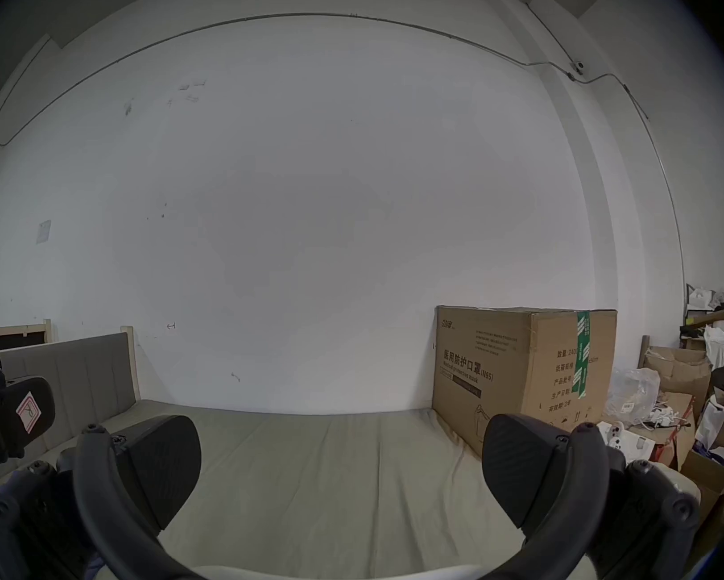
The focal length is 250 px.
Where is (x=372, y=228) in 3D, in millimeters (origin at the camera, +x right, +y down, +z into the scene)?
(48, -273, 1112)

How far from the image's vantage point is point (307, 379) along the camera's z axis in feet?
3.406

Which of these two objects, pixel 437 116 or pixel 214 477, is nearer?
pixel 214 477

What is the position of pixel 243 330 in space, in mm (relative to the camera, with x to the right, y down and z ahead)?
(-510, 173, 1005)

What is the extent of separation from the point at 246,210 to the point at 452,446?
4.160 feet

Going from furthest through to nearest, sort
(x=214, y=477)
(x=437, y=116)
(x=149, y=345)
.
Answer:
1. (x=437, y=116)
2. (x=149, y=345)
3. (x=214, y=477)

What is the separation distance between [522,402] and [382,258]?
78.8 cm

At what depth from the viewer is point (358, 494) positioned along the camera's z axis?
519 mm

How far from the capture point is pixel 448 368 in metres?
1.000

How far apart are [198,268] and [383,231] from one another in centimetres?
85.9

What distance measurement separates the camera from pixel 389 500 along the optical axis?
1.616 feet

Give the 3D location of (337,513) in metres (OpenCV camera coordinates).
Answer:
(-0.045, 0.527, 0.442)

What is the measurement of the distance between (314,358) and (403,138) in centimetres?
116.1

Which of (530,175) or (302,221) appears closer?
(302,221)

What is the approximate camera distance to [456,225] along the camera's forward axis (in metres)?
1.174

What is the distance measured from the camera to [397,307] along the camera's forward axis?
1115 mm

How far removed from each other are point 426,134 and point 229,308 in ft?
4.319

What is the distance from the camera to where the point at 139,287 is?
92.1 cm

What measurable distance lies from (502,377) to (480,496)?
0.347m

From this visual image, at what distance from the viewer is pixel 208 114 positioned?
1007mm

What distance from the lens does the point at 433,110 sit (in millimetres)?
1191

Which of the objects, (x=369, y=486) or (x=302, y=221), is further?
(x=302, y=221)

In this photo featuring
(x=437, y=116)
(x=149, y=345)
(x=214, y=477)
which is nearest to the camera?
(x=214, y=477)
